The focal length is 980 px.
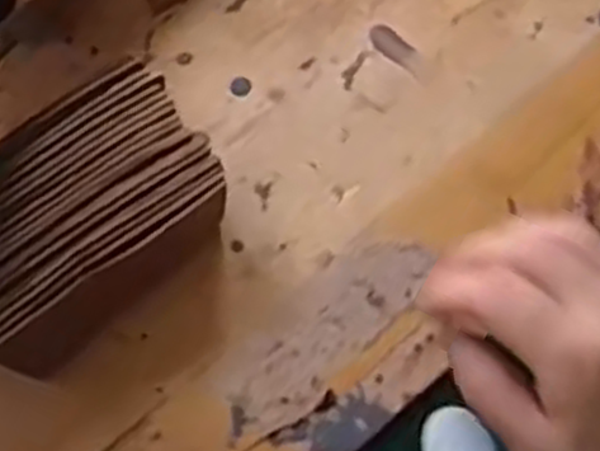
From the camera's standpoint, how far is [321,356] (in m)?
0.43

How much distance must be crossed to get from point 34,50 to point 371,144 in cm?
17.2

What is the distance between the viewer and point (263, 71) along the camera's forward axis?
47.8 cm

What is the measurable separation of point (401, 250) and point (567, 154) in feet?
0.31

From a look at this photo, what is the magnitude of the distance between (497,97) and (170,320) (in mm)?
190

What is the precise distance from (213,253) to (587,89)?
0.650 feet

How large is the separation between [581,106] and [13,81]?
27.7 centimetres

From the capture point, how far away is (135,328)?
1.435 feet

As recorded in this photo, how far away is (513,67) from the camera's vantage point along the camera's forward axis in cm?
47.9

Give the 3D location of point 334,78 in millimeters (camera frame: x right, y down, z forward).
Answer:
(17, -73, 478)

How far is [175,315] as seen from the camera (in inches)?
17.30

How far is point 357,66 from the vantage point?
0.48 m

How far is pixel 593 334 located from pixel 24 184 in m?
0.24

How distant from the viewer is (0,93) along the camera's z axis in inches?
18.53

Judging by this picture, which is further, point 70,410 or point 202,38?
point 202,38

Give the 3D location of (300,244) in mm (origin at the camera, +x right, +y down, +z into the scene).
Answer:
(0, 8, 450)

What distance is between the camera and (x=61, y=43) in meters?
0.48

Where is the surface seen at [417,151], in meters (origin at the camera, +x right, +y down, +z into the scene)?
(0.056, -0.036, 0.466)

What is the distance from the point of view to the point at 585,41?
483 mm
